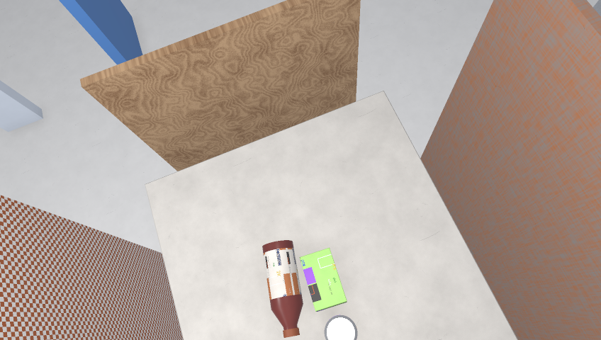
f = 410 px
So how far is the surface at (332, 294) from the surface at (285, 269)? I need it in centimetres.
9.8 centimeters
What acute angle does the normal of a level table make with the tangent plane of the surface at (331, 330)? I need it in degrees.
89 degrees
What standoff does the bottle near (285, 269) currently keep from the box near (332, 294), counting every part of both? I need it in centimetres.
0.9 centimeters
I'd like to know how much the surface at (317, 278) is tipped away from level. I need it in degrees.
0 degrees
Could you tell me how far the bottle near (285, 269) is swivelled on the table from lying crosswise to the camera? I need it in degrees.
80 degrees
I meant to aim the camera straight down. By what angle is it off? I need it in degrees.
21 degrees
